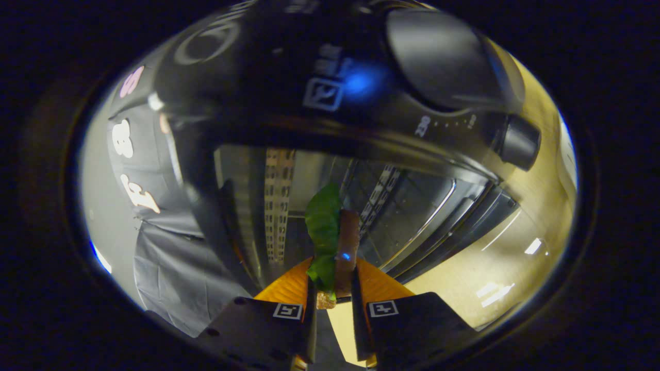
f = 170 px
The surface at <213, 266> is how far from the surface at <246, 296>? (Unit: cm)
26.8 centimetres.
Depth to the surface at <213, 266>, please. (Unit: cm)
68.1 centimetres.
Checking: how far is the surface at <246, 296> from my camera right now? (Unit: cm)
65.2 centimetres.
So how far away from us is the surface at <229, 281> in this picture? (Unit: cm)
67.4 centimetres.
